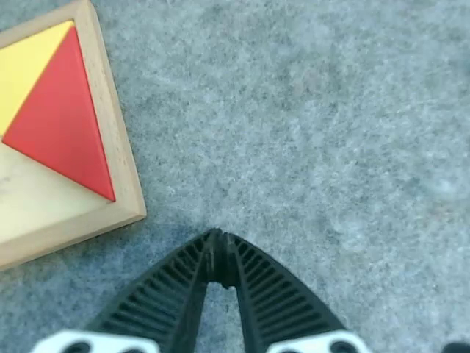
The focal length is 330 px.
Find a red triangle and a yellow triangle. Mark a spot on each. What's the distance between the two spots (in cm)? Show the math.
Red triangle: at (54, 130), depth ≈ 15.5 cm
Yellow triangle: at (25, 58), depth ≈ 16.7 cm
Difference across the image ≈ 4.4 cm
Depth difference = 16.7 − 15.5 = 1.2 cm
Distance = √(difference across the image² + depth difference²) = √(4.4² + 1.2²) = 4.6 cm
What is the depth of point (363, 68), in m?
0.15
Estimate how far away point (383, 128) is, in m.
0.14
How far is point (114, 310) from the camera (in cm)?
8.4
